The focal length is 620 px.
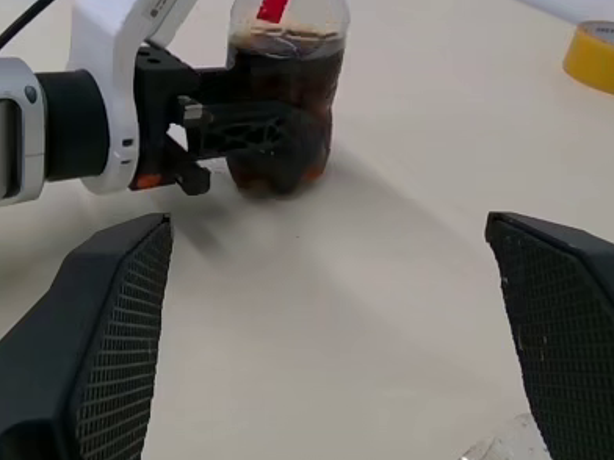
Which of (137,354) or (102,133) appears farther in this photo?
(102,133)

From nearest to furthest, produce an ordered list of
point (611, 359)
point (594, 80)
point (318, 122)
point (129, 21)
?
1. point (611, 359)
2. point (129, 21)
3. point (318, 122)
4. point (594, 80)

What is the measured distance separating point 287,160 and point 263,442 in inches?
6.10

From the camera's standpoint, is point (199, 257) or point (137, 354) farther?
point (199, 257)

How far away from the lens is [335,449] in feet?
0.820

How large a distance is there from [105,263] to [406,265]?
0.277m

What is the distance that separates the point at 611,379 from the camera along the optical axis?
7.2cm

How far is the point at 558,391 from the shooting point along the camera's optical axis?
84 mm

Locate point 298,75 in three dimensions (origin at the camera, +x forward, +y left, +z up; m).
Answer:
(0.314, 0.004, 0.079)

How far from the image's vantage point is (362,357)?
0.945 feet

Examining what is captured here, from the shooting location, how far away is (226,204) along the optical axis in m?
0.362

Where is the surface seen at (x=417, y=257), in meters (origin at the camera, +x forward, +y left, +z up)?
(0.350, -0.060, -0.014)

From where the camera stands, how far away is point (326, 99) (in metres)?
0.339

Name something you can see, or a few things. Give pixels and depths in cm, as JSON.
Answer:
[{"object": "bottle", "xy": [285, 58], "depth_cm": 30.6}]

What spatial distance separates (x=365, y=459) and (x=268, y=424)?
4.0 centimetres

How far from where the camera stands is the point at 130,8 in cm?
24.3

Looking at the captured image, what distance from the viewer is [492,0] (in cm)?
77.8

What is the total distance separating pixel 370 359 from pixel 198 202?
13.6cm
